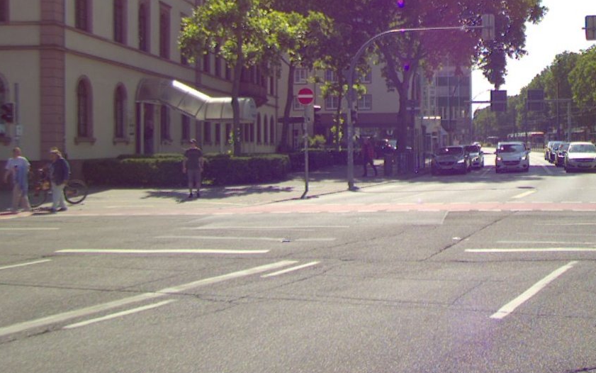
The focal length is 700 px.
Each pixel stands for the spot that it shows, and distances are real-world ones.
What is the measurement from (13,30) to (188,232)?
17.9 meters

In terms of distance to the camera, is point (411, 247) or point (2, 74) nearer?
point (411, 247)

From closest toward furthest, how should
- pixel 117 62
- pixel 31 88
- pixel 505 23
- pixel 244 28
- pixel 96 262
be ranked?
1. pixel 96 262
2. pixel 31 88
3. pixel 244 28
4. pixel 117 62
5. pixel 505 23

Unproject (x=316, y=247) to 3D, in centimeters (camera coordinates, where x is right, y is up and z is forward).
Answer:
(30, -85, 1040)

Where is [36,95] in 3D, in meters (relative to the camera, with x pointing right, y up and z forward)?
(-9.46, 3.29, 27.60)

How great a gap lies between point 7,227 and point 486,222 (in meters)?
9.63

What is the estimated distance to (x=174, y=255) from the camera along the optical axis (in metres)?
10.2

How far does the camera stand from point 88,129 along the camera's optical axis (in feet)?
99.6

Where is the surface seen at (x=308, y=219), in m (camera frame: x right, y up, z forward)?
(0.25, -0.65, 14.63)

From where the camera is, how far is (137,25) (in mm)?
34803

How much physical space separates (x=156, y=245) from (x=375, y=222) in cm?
420

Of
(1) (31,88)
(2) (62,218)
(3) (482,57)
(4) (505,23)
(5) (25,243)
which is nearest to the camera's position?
(5) (25,243)

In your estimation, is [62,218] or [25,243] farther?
[62,218]

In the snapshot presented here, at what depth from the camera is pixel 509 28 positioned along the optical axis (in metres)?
45.3

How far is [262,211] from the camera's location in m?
17.1

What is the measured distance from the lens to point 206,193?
24399mm

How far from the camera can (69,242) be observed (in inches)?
484

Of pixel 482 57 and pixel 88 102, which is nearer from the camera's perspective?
pixel 88 102

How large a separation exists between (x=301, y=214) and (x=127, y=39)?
20881 millimetres

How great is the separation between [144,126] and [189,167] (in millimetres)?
14511

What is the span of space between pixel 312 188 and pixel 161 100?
38.8 ft

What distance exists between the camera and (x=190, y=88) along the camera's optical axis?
42486 mm

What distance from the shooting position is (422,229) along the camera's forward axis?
12061mm
